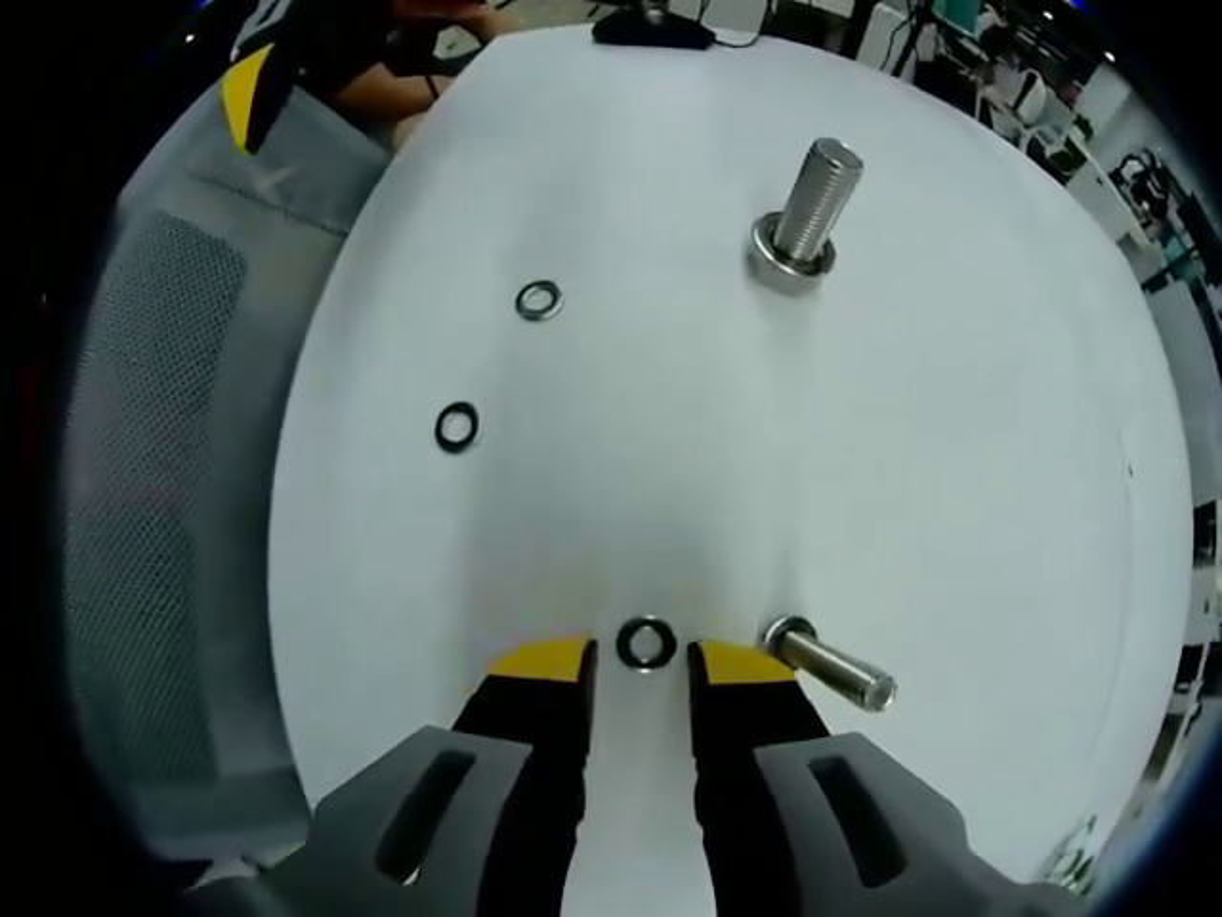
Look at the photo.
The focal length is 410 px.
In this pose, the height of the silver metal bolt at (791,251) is 66 mm.
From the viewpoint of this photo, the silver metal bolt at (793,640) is 110 mm away.
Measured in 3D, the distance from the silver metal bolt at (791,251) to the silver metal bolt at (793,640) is 137 mm.
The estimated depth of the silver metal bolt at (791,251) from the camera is 129 mm.
